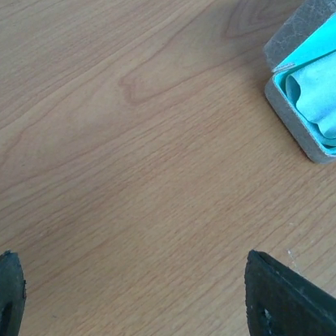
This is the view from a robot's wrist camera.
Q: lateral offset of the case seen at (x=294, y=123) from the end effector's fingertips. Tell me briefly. Should be 0.101 metres to the right.
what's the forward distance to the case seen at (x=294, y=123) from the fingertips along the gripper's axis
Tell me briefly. 0.119 metres forward.
